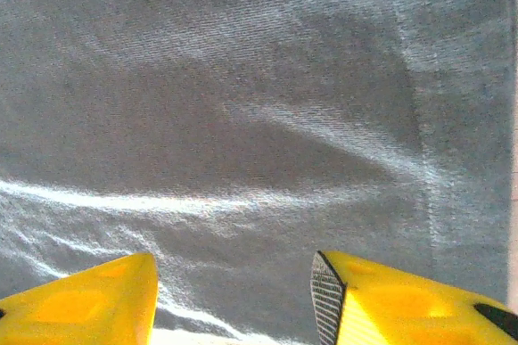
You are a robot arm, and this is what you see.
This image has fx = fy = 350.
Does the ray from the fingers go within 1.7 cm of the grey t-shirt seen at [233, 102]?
No.
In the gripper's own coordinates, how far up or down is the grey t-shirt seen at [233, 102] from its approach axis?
Up 3.3 cm.
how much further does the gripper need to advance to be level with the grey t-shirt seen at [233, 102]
4.0 cm.
